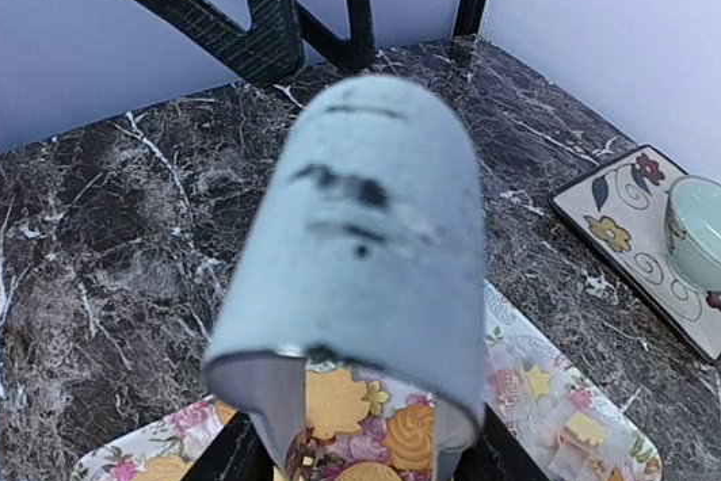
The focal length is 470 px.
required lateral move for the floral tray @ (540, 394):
right
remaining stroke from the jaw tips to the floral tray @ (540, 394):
11.5 cm
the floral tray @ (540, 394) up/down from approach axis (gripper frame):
14.2 cm down
